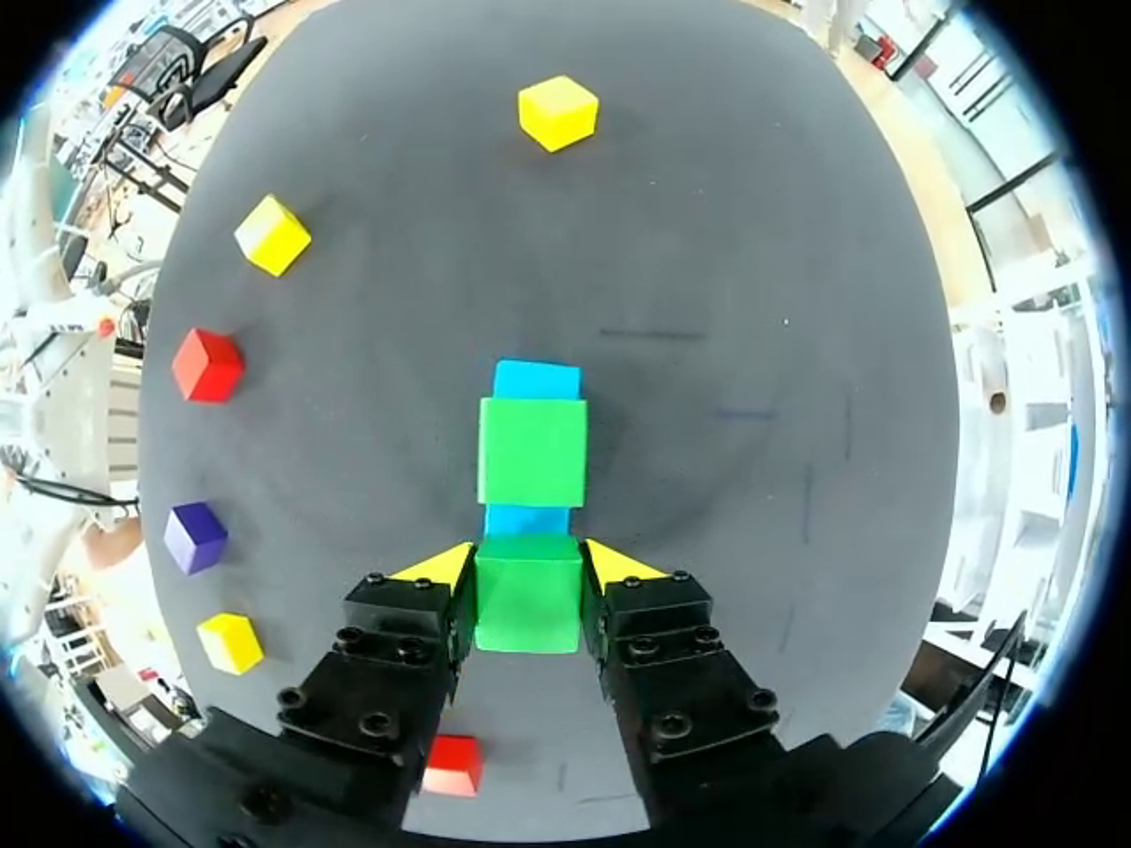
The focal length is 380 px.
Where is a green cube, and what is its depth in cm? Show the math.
Position in the image: (532, 440)
Edges: (479, 452), (585, 452)
Apparent size = 585 - 479 = 106 px
Physical size ≈ 2.9 cm
Depth = focal length * physical size / apparent size = 380 * 2.9 / 106 = 10.4 cm
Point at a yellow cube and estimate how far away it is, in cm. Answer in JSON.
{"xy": [273, 237], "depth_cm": 14.2}
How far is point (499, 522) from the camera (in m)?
0.126
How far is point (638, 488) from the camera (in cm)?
15.9
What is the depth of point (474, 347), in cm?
16.3
